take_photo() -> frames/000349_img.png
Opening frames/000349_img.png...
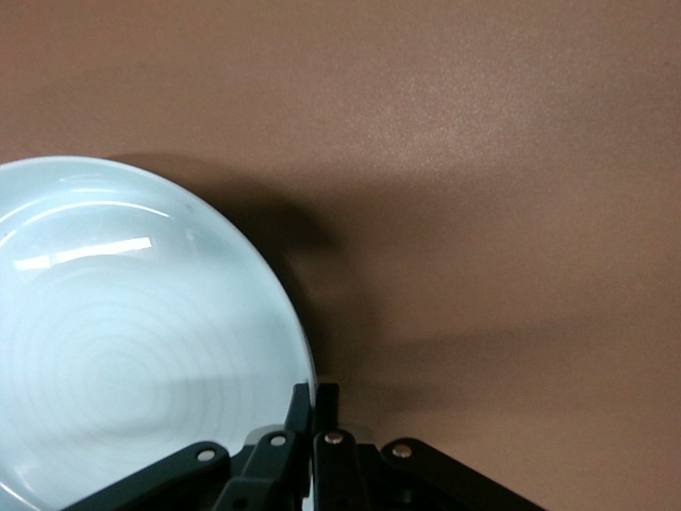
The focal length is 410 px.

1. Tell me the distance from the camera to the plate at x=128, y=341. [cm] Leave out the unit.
16.9
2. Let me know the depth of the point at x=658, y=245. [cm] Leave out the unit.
14.6
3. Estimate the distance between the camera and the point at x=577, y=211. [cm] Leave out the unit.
14.6
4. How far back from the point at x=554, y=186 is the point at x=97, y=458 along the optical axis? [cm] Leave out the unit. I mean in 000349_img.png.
3.5
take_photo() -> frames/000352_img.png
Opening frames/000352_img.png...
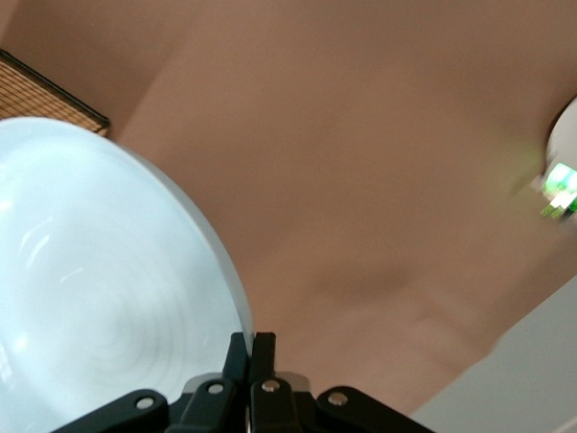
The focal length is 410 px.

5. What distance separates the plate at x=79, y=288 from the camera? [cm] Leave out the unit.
15.4
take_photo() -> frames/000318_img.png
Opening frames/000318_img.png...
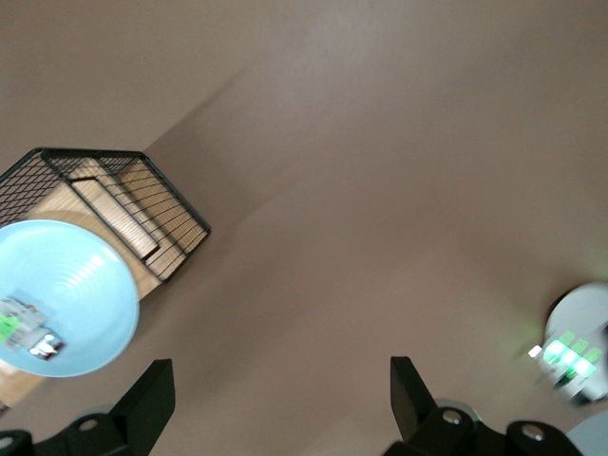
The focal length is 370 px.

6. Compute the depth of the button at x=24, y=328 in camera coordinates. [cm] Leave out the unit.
39.0
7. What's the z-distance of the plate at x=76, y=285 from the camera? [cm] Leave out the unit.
39.8
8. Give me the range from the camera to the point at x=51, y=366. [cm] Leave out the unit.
40.4
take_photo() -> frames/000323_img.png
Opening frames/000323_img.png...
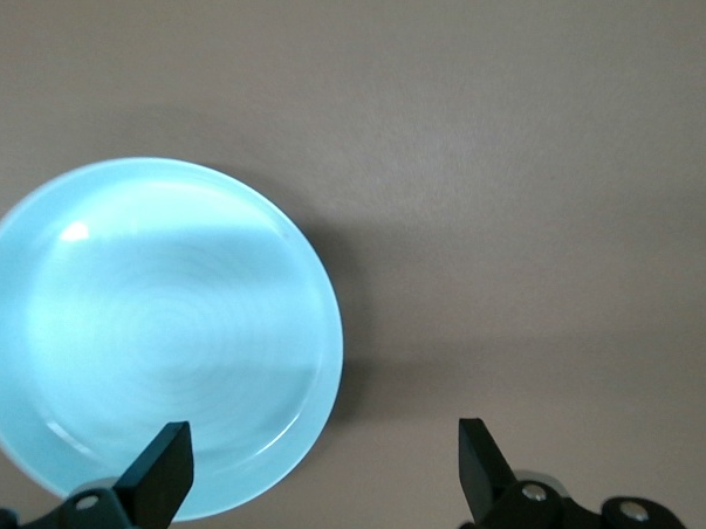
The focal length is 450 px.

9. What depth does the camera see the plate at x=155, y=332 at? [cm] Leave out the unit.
24.1
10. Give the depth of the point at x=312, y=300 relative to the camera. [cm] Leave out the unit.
24.0
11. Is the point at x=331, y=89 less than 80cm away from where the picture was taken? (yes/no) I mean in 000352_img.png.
Yes
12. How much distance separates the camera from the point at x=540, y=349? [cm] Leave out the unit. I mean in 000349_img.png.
15.7
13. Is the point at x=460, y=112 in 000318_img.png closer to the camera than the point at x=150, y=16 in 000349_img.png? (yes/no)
No
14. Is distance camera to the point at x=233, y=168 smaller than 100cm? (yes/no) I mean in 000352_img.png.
Yes
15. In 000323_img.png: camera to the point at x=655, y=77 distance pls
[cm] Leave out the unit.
23.4
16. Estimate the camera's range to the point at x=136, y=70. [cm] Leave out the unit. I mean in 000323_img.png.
22.5
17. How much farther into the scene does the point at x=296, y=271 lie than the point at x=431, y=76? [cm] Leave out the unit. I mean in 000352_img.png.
13.1
